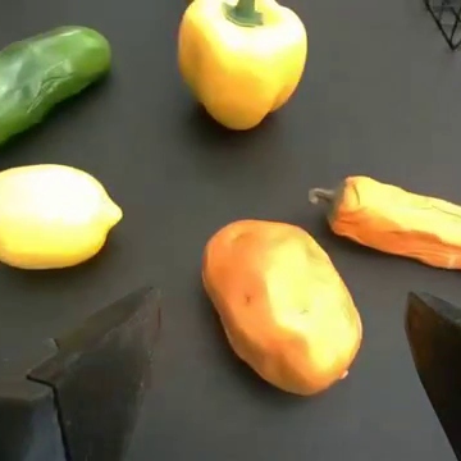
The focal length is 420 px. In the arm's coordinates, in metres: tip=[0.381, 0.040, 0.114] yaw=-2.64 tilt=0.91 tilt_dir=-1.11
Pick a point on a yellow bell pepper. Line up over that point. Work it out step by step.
Yellow bell pepper: at (242, 39)
Where the gripper would land: (264, 375)
Offset right in the image ≈ -0.013 m
Offset up in the image ≈ 0.174 m
Image right, in the arm's axes = (cos(yaw), sin(yaw)) = (cos(-2.64), sin(-2.64)) = (-0.877, -0.481)
Image up, in the arm's axes = (-sin(yaw), cos(yaw)) = (0.481, -0.877)
Move = offset right × image right + offset up × image up = -0.013 × (-0.877, -0.481) + 0.174 × (0.481, -0.877) = (0.095, -0.146) m
Goal = tip + move = (0.381, 0.040) + (0.095, -0.146) = (0.476, -0.106) m
Distance to move = √(0.095² + (-0.146)²) = 0.174 m
Lined up to begin with (within 0.02 m)? 0.174 ≥ 0.02, so no
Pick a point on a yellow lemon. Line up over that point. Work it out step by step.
Yellow lemon: at (44, 217)
Where the gripper would land: (264, 375)
Offset right in the image ≈ -0.105 m
Offset up in the image ≈ 0.067 m
Image right, in the arm's axes = (cos(yaw), sin(yaw)) = (cos(-2.64), sin(-2.64)) = (-0.877, -0.481)
Image up, in the arm's axes = (-sin(yaw), cos(yaw)) = (0.481, -0.877)
Move = offset right × image right + offset up × image up = -0.105 × (-0.877, -0.481) + 0.067 × (0.481, -0.877) = (0.124, -0.008) m
Goal = tip + move = (0.381, 0.040) + (0.124, -0.008) = (0.505, 0.032) m
Distance to move = √(0.124² + (-0.008)²) = 0.124 m
Lined up to begin with (within 0.02 m)? 0.124 ≥ 0.02, so no
